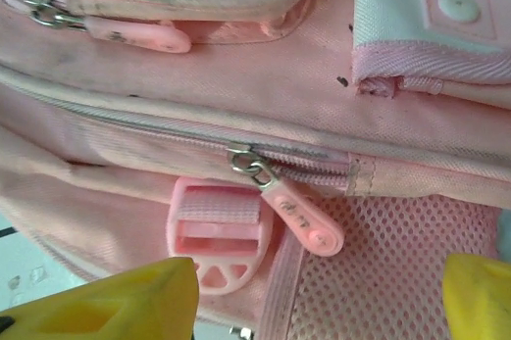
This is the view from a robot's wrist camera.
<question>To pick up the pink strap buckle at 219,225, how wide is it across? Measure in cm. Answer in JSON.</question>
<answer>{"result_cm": 3.1}</answer>
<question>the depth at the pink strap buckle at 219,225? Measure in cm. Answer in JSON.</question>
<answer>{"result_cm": 11.9}</answer>
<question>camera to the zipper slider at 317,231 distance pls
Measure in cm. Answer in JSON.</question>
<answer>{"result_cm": 11.6}</answer>
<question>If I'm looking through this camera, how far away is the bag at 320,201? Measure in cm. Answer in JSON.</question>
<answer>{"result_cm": 12.7}</answer>
